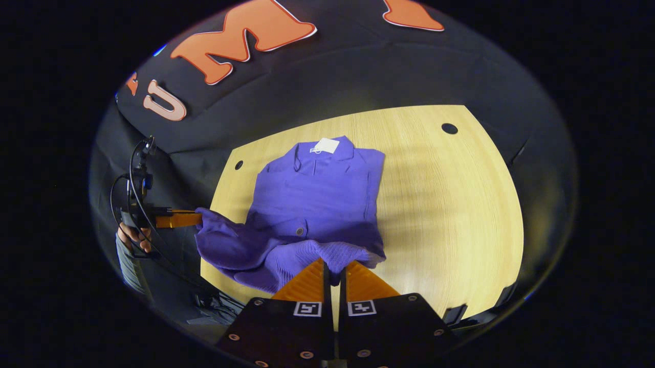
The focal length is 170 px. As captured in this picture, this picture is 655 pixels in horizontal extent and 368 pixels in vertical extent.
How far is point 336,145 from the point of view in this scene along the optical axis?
0.48 metres

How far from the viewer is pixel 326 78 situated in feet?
1.16

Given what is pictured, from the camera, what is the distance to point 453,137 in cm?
35.7

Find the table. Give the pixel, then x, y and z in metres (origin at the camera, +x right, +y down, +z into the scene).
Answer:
(450, 204), at (0.271, 0.040, 0.293)

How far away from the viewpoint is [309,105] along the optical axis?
47.6 cm

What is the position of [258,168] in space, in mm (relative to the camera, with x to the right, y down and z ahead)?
(-269, -90, 587)

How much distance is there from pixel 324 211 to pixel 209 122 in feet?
2.00

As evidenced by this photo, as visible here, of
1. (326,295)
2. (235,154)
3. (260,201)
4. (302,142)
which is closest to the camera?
(326,295)

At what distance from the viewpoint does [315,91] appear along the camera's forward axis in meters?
0.41

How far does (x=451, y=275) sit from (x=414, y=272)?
0.09 m

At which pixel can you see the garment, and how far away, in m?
(317, 199), 0.405 m

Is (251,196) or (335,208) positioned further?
(251,196)

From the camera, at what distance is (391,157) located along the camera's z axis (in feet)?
1.33

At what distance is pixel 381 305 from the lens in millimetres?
61

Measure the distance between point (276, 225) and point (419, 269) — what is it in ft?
1.19

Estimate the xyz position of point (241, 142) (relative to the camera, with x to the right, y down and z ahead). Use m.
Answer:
(-0.423, -0.259, 0.691)

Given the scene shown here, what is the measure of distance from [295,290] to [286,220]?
12.83 inches

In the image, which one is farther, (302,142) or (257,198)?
(302,142)

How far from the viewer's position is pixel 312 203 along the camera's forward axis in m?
0.41
